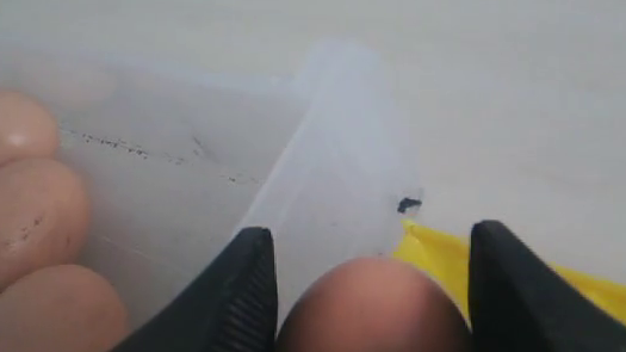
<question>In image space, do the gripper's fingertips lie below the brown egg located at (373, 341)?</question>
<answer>No.</answer>
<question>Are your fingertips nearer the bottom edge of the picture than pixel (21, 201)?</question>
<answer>Yes.</answer>
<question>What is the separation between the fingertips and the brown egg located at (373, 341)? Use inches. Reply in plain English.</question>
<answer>The Euclidean distance from the gripper fingertips to the brown egg located at (373, 341) is 1.3 inches.</answer>
